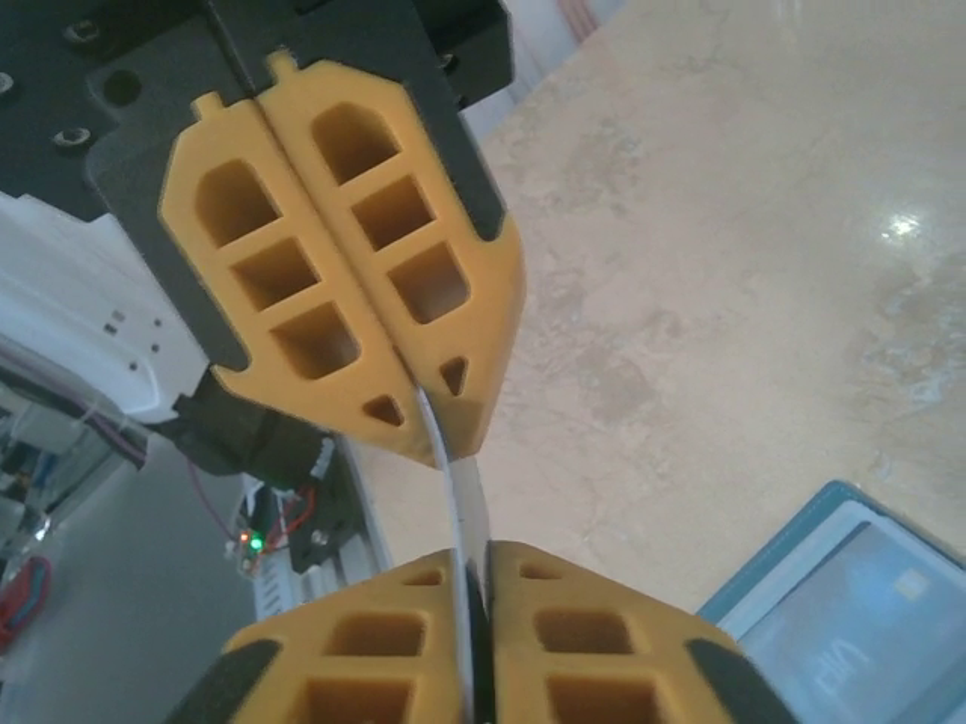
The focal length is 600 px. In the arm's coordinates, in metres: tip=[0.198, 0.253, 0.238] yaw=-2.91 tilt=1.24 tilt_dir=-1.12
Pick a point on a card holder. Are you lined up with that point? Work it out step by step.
Card holder: pixel (868, 604)
Where the gripper would land if it went straight down: below the picture
Offset right in the picture ≈ 0.047 m
Offset up in the picture ≈ 0.047 m
Picture right, in the arm's axes = (cos(yaw), sin(yaw)) = (cos(-2.91), sin(-2.91)) = (-0.973, -0.230)
Picture up, in the arm's axes = (-sin(yaw), cos(yaw)) = (0.230, -0.973)
Move = offset right * picture right + offset up * picture up = 0.047 * (-0.973, -0.230) + 0.047 * (0.230, -0.973) = (-0.035, -0.057) m
Goal = tip + move = (0.198, 0.253) + (-0.035, -0.057) = (0.163, 0.196) m
Length of the move = sqrt((-0.035)^2 + (-0.057)^2) = 0.067 m
Lined up (within 0.02 m)? 0.067 >= 0.02, so no
